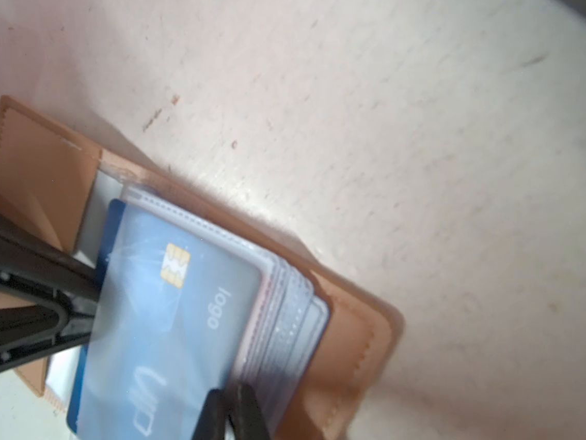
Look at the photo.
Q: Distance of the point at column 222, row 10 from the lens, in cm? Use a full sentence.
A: From the viewpoint of this photo, the point at column 222, row 10 is 9.2 cm away.
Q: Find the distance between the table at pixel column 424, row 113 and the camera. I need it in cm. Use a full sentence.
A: From the viewpoint of this photo, the table at pixel column 424, row 113 is 8.0 cm away.
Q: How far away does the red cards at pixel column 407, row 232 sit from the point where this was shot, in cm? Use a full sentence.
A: I'd need a view that shows the red cards, and this one doesn't.
